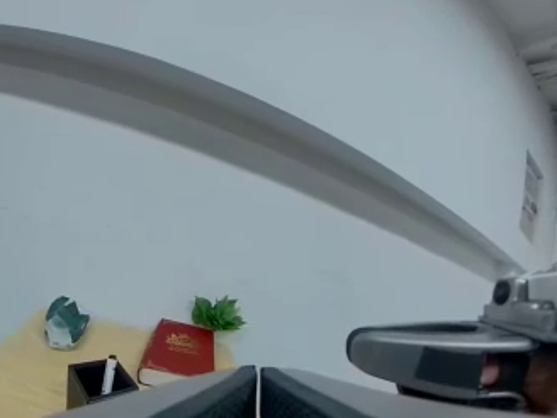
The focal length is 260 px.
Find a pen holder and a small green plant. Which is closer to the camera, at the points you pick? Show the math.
Pen holder: at (85, 376), depth ≈ 35.6 cm
Small green plant: at (218, 315), depth ≈ 81.2 cm
Depths: 35.6 < 81.2
Closer: pen holder
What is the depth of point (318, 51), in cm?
67.9
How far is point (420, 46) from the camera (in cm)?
82.3
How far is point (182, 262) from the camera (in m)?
0.787
